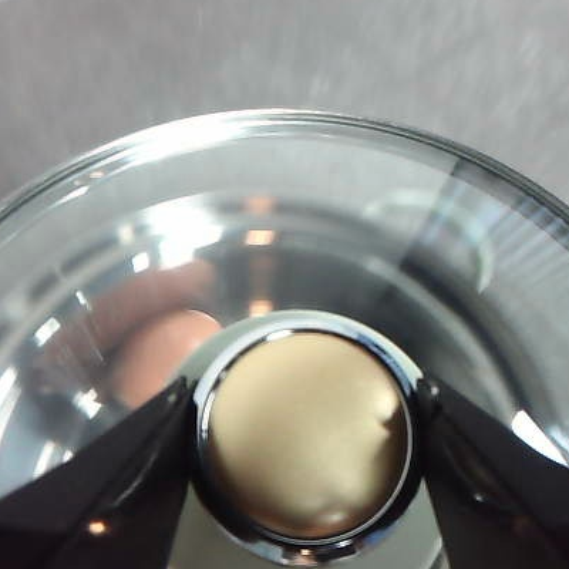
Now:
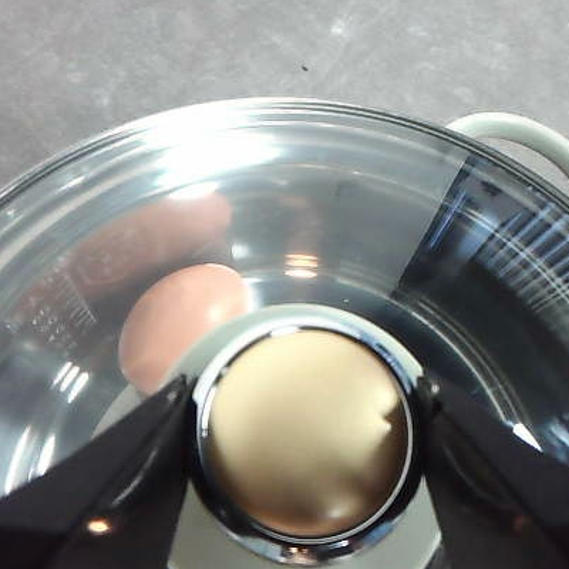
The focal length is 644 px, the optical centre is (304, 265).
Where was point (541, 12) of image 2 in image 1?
[472, 99]
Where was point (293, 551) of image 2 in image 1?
moved
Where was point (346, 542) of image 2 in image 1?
moved
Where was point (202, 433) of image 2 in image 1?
moved
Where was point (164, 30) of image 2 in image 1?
[158, 120]
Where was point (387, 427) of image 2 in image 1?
moved
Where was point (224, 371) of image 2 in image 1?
moved
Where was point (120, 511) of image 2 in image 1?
on the gripper
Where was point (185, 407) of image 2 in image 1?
on the gripper
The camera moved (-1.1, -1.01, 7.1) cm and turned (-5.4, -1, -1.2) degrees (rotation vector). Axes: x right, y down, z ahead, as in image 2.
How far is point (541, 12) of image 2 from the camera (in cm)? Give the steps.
Same point in image 1: (472, 99)
Lens distortion: small
Without the rotation = (472, 99) rotated by (5.4, 1, 1.2) degrees = (493, 35)
Disparity in x = 493 − 541 = -48 px
Pixels from centre = 493 − 304 = 189 px
Depth = (focal length × move right − pixels from centre × move ahead) / disparity = (644 × (-1.1) − 189 × 7.1) / (-48) = (-708.4 − 1341.9) / (-48) = -2050.3 / (-48) = 42.7 cm
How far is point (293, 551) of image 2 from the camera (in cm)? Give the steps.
Same point in image 1: it moved, so can't triangulate
Estimated depth ≈ 11.0 cm
